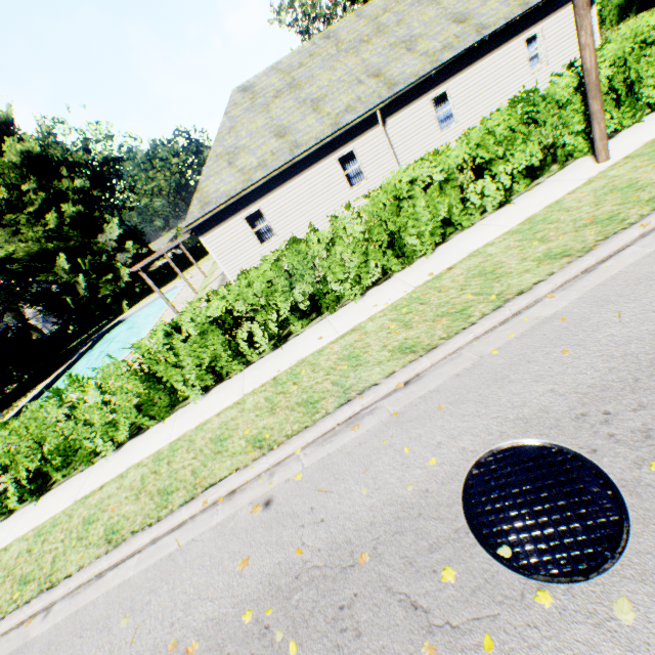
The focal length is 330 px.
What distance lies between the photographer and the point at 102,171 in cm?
3662

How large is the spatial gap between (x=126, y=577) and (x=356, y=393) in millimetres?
3891

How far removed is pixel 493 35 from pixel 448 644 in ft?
65.4

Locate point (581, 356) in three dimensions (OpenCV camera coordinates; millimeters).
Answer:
(2733, 313, 3520)

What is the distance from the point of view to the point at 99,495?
20.3ft

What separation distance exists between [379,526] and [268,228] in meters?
14.5

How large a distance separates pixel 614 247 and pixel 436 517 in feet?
14.4

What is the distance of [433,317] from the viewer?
5305mm

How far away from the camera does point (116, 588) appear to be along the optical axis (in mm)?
4250

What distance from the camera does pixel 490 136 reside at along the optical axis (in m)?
6.89

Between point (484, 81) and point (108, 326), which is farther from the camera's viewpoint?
point (108, 326)

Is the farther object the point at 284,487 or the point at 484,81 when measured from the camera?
the point at 484,81

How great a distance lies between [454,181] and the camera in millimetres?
6977

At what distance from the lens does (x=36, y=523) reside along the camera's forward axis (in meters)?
6.61

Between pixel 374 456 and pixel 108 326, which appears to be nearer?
pixel 374 456

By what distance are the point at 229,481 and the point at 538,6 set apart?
2127 cm

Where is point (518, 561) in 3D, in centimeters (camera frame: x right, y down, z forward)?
(141, 173, 243)

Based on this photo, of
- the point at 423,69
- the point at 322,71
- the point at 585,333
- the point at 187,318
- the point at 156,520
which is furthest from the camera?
the point at 322,71

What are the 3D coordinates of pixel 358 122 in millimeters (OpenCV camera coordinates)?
(1352, -8884, 14180)

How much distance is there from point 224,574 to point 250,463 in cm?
135

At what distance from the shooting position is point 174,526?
4.61 m

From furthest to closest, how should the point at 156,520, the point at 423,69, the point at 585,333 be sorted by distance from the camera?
1. the point at 423,69
2. the point at 156,520
3. the point at 585,333

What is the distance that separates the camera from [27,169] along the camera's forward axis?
31469 mm
